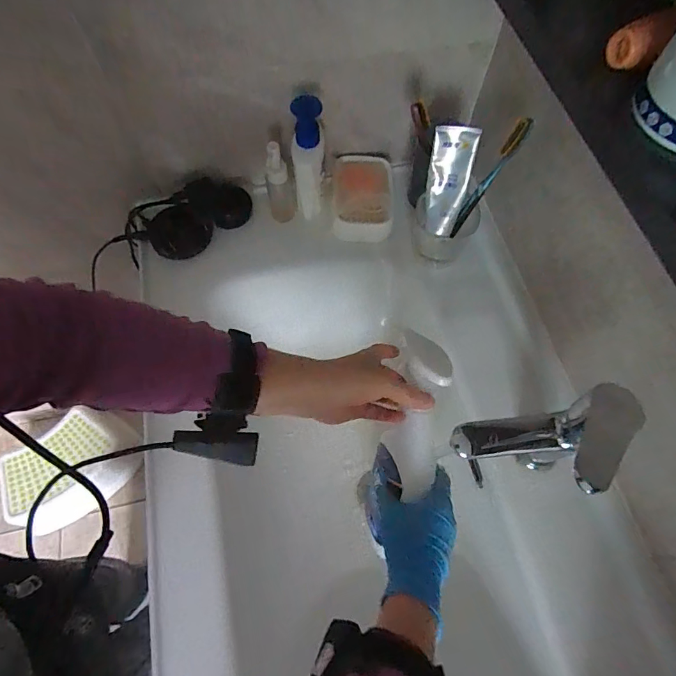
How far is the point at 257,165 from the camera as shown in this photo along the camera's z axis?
615 millimetres

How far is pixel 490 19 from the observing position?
505 mm

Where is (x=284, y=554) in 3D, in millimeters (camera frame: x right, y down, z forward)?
(-76, 304, 588)

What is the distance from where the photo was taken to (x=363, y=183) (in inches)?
24.20

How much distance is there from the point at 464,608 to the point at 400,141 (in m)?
0.63

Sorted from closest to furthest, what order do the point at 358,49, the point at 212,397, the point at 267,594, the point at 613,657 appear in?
1. the point at 212,397
2. the point at 613,657
3. the point at 358,49
4. the point at 267,594

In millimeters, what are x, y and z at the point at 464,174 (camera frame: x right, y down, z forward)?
(157, -202, 520)

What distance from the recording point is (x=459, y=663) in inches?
18.28

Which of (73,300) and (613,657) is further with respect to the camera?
(613,657)

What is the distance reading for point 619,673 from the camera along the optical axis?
0.40 metres

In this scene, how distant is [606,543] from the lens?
0.45 m

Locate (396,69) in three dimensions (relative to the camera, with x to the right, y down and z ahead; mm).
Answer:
(75, -345, 539)

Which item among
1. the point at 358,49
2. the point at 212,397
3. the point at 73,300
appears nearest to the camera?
the point at 73,300

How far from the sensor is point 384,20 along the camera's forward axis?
1.594ft

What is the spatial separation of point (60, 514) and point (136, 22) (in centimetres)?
119.7

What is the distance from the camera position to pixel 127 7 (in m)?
0.39

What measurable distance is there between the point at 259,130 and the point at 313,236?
0.520 feet

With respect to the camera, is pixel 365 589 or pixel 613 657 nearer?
pixel 613 657

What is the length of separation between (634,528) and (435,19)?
0.61 meters

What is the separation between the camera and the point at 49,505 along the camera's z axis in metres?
1.11

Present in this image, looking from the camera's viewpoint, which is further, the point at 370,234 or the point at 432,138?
the point at 370,234

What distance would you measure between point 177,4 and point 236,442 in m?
0.40

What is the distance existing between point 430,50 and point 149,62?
0.34 metres
